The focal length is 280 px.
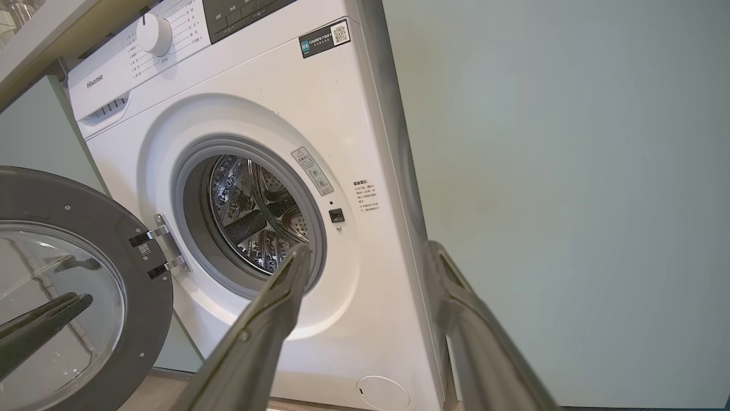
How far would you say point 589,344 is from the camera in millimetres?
405

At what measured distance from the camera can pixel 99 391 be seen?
1.489 feet

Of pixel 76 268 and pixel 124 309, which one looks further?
pixel 124 309

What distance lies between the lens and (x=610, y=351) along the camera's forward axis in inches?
15.78

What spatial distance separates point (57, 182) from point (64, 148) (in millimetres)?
218

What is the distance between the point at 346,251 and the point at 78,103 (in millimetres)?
590

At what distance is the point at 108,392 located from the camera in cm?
46.5

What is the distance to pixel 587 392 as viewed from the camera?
1.431 feet

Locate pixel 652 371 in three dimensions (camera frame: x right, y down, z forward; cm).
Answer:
(43.7, 25.4, 39.5)

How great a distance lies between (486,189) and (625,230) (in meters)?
0.176

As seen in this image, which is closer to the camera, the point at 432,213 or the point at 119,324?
the point at 432,213

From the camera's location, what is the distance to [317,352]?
1.852ft

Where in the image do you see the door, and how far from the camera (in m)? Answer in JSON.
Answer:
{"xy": [85, 285], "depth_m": 0.457}

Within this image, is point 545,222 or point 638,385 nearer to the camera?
point 545,222

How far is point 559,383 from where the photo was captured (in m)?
0.443

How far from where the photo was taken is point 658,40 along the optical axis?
26.5 cm

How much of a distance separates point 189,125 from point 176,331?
0.572m

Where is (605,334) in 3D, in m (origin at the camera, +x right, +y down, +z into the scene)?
(0.352, 0.191, 0.393)
